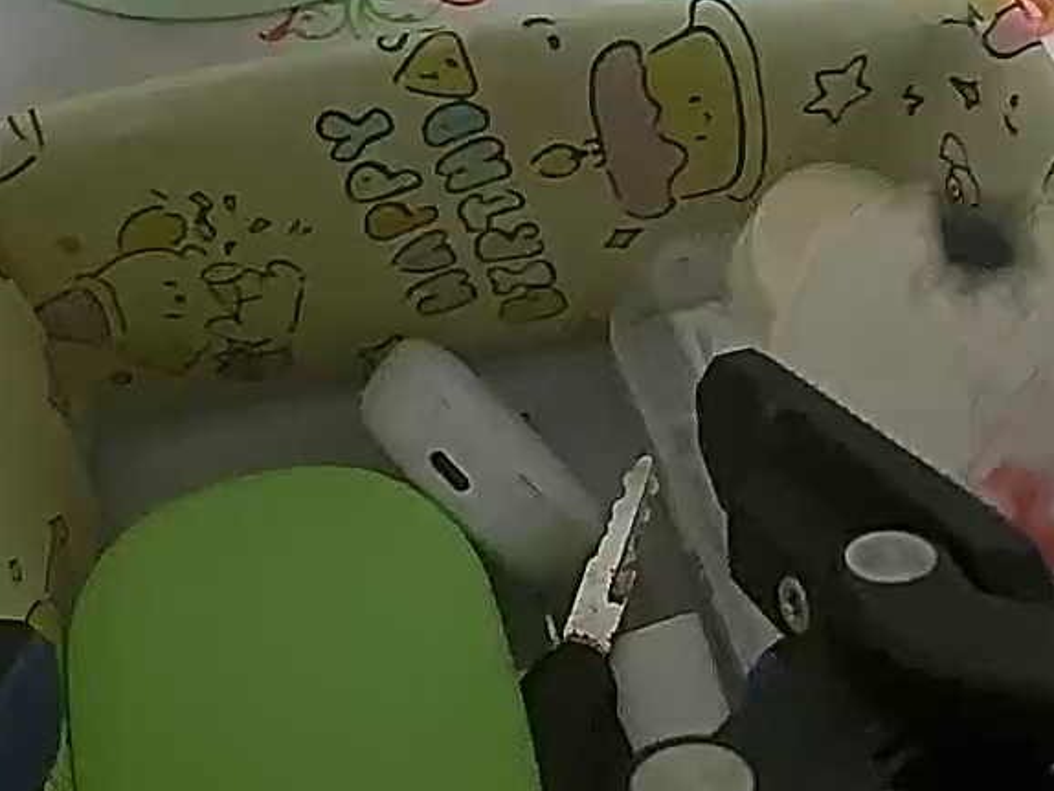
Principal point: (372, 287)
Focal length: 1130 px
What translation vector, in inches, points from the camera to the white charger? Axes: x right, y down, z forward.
(0.5, 0.8, 7.5)
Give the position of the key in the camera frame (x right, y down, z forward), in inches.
(1.5, 1.5, 7.5)
